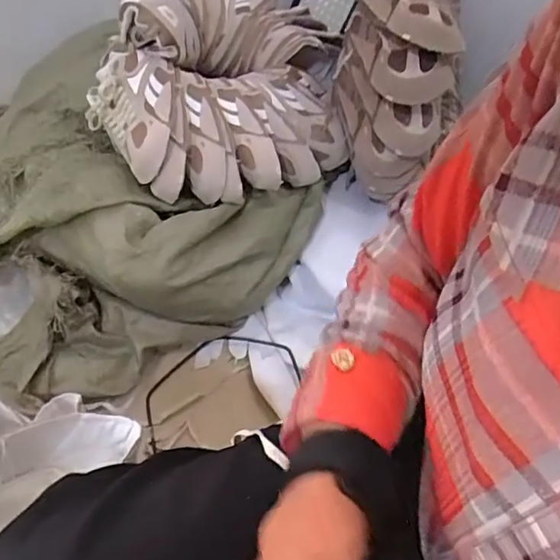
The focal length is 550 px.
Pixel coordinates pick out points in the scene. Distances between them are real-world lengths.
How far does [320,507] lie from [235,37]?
0.888 m

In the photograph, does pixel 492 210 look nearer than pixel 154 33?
Yes

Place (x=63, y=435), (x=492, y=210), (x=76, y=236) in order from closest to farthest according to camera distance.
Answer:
(x=492, y=210) → (x=63, y=435) → (x=76, y=236)

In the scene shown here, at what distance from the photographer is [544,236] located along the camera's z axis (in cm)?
21.2

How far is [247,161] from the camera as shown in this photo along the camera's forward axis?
2.724 ft

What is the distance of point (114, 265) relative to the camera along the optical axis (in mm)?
765

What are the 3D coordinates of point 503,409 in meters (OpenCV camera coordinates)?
(0.085, 0.049, 0.222)

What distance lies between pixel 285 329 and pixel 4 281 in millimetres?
477

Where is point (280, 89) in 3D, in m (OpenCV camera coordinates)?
(0.000, -0.333, 0.947)

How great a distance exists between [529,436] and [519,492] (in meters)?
0.024

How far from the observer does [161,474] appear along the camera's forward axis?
377 mm

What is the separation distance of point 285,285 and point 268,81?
0.357 meters

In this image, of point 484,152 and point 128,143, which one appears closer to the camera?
point 484,152

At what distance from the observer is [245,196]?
0.852m

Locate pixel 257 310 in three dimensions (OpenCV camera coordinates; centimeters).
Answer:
(-3.9, 5.0, 93.5)

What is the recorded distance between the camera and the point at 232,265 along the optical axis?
2.649ft

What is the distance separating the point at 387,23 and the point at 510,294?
642 mm

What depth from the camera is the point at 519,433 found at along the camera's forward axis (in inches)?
8.62

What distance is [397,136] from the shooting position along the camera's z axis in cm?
83.8

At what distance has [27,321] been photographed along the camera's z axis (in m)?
0.857

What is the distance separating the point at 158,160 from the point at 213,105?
0.465 feet

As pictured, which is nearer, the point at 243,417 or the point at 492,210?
the point at 492,210

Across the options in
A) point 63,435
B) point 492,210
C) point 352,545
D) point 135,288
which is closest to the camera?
point 492,210
